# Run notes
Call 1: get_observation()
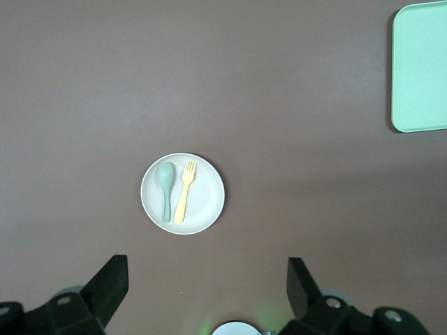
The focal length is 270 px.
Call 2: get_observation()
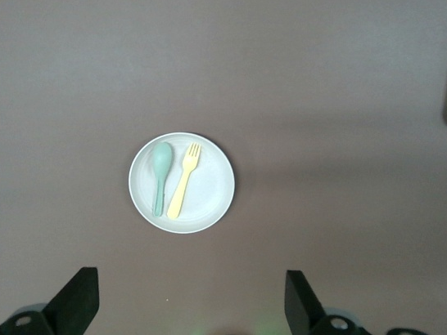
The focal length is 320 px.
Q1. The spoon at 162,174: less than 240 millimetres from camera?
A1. No

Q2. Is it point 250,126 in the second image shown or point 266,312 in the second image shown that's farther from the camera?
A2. Point 266,312 in the second image shown

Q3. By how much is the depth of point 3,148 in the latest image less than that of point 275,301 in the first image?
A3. 101 millimetres

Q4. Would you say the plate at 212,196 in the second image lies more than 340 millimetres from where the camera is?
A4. Yes

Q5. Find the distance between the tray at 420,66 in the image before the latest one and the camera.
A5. ~584 millimetres

